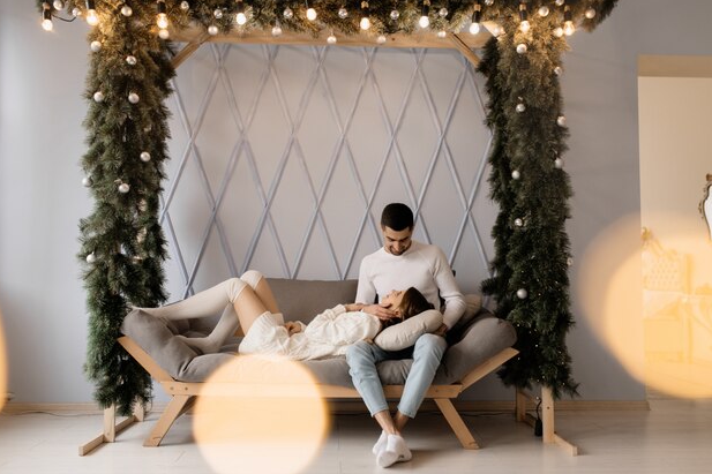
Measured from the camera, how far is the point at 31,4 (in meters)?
3.49

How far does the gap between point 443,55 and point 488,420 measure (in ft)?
6.63

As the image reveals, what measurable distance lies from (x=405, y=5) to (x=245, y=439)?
2.11 m

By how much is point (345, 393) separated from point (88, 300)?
1182 mm

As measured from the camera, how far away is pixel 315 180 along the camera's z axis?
3622mm

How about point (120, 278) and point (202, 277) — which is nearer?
point (120, 278)

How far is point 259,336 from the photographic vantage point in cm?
279

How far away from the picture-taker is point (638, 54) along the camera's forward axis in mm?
3670

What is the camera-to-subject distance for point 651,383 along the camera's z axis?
4328 millimetres

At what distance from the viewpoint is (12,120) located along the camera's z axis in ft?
11.4

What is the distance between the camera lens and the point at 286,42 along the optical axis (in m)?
3.44

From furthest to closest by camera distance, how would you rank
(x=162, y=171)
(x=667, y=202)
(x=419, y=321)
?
1. (x=667, y=202)
2. (x=162, y=171)
3. (x=419, y=321)

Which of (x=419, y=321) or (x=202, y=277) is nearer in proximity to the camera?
(x=419, y=321)

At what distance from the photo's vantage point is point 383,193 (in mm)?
3621

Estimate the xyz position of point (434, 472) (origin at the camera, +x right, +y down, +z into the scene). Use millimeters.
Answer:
(296, 890, 2412)

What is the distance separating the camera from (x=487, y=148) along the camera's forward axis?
366cm

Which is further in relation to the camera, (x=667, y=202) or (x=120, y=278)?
(x=667, y=202)

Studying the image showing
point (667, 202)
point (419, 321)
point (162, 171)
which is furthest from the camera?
point (667, 202)

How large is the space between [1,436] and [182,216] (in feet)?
4.50

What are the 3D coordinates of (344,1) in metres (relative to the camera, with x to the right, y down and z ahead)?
(-0.05, -1.09, 2.94)

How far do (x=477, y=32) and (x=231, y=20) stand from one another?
1.18 metres

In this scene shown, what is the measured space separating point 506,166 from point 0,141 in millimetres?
2691

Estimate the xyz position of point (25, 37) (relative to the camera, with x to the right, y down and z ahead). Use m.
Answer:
(-1.81, -1.09, 3.49)
